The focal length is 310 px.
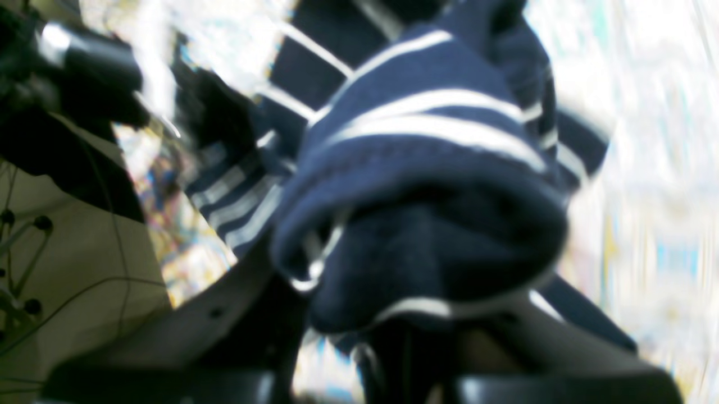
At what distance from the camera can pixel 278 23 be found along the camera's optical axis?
346 millimetres

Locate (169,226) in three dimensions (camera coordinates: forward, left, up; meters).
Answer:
(0.315, 0.196, -0.025)

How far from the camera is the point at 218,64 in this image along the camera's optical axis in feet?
1.167

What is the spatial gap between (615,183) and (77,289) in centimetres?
178.5

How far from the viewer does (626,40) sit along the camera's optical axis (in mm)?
237

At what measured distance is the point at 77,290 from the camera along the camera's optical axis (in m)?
1.287

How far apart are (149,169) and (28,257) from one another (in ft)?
5.638

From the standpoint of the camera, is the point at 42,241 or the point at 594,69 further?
the point at 42,241

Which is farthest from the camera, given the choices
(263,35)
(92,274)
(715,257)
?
(92,274)

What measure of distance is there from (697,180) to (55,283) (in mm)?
1959

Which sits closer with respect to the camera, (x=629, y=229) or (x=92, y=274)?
(x=629, y=229)

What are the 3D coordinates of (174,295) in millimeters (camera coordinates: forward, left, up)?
(290, 176, -89)

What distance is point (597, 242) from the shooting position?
0.681 feet

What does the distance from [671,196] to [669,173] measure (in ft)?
0.054

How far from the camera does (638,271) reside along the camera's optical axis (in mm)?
197

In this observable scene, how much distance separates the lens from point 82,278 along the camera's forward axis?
1.296 meters

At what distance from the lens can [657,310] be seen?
7.44 inches

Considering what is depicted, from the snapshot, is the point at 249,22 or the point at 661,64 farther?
the point at 249,22

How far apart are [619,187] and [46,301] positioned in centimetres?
194.1

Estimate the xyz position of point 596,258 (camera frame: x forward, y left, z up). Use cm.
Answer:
(20.6, -15.9, -3.8)

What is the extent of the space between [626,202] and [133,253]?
60.72 inches

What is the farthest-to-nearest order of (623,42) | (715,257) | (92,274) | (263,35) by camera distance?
1. (92,274)
2. (263,35)
3. (623,42)
4. (715,257)

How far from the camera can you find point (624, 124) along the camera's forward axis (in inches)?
8.74
